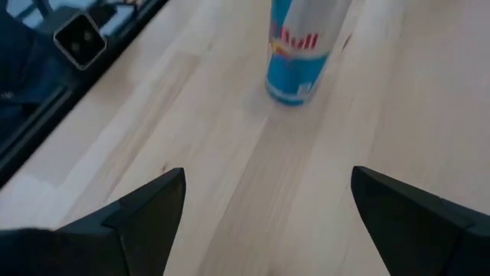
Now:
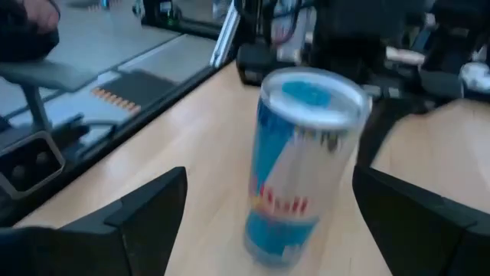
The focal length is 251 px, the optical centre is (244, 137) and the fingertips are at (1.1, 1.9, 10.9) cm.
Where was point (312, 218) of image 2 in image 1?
[323, 51]
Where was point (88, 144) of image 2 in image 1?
[120, 23]
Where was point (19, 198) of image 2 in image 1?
[82, 70]
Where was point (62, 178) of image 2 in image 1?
[108, 54]
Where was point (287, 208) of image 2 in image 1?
[301, 45]
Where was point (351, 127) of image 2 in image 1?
out of view
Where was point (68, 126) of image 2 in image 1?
[98, 3]
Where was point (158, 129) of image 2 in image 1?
[175, 9]
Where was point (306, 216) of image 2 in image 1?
[317, 48]
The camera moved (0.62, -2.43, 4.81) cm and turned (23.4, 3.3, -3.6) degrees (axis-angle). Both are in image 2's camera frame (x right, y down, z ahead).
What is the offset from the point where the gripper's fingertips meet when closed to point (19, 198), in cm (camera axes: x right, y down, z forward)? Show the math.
Same point in image 1: (82, 70)
Lens distortion: small
Without the rotation = (82, 70) rotated by (-23.4, -3.3, 3.6) degrees = (68, 163)
Shift in x = 68 - 19 = 49 px
Pixels from centre = 68 - 244 = -176 px
Depth = (focal length × move right - pixels from centre × move ahead) / shift = (251 × 0.62 - (-176) × 4.81) / 49 = (155.62 - (-846.56)) / 49 = 1002.18 / 49 = 20.5 cm
Right of the camera ≈ -18.6 cm
Down from the camera ≈ 5.0 cm
From the fingertips = (right, down, depth) - fingertips = (-18.6, 5.0, 20.5) - (1.1, 1.9, 10.9) = (-19.7, 3.1, 9.6) cm
Between the fingers? no
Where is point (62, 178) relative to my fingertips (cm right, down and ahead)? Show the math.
Same point in image 1: (108, 54)
Lens distortion: small
Without the rotation = (108, 54) rotated by (-23.4, -3.3, 3.6) degrees = (99, 150)
Shift in x = 99 - 62 = 37 px
Pixels from centre = 99 - 244 = -145 px
Depth = (focal length × move right - pixels from centre × move ahead) / shift = (251 × 0.62 - (-145) × 4.81) / 37 = (155.62 - (-697.45)) / 37 = 853.07 / 37 = 23.1 cm
Right of the camera ≈ -17.0 cm
Down from the camera ≈ 3.8 cm
From the fingertips = (right, down, depth) - fingertips = (-17.0, 3.8, 23.1) - (1.1, 1.9, 10.9) = (-18.1, 1.9, 12.2) cm
Between the fingers? no
